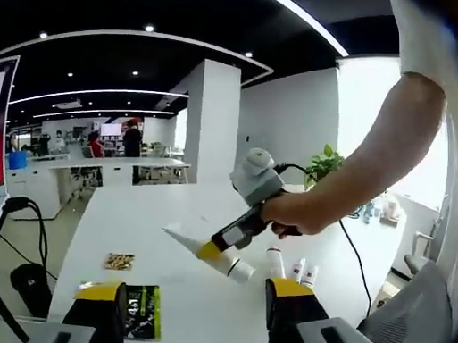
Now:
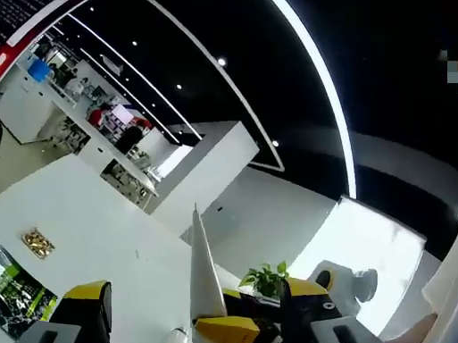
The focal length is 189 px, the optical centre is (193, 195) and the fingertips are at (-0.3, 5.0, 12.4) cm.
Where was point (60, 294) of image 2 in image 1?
[159, 283]
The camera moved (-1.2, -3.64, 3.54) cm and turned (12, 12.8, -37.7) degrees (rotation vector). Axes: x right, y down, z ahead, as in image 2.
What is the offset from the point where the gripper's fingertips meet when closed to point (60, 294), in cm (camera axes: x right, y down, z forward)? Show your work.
Match in image 1: (159, 283)
Lens distortion: too large to triangulate
Depth by eye: about 22.6 cm
Right of the camera: about -22.4 cm
Down from the camera: about 16.5 cm
Offset = (right, down, depth) - fingertips = (-22.4, 16.5, 22.6) - (-0.3, 5.0, 12.4) = (-22.1, 11.5, 10.2) cm
Would closing now pinch that exact spot? no
